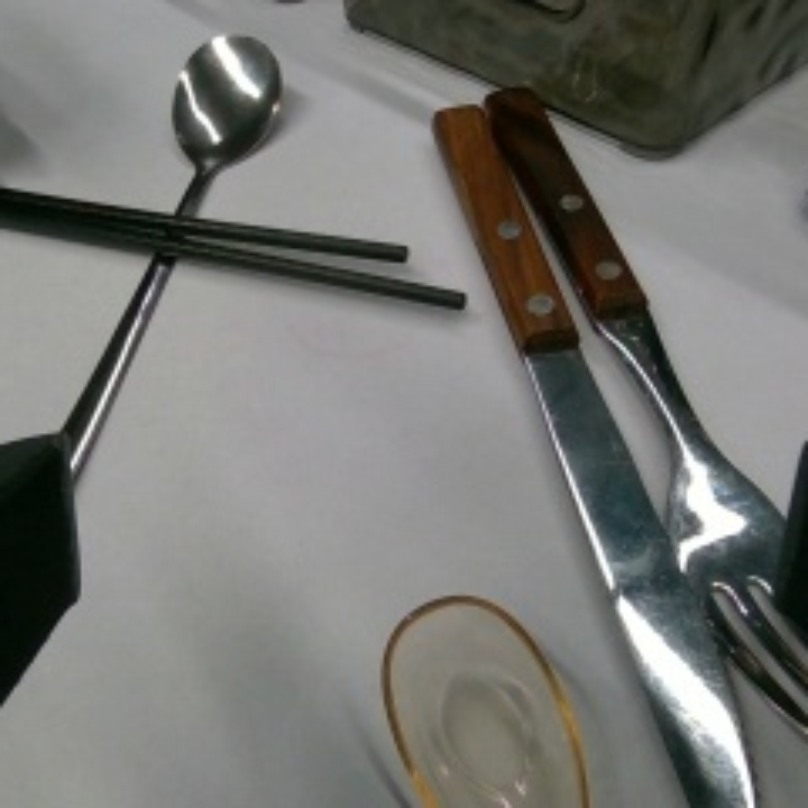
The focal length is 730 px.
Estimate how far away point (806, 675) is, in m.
0.116
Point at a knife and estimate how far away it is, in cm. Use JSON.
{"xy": [654, 597], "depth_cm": 12.7}
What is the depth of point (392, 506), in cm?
14.6
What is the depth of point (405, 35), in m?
0.259
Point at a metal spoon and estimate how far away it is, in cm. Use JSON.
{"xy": [227, 85], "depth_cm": 23.5}
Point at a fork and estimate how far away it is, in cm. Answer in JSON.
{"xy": [725, 523], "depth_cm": 13.4}
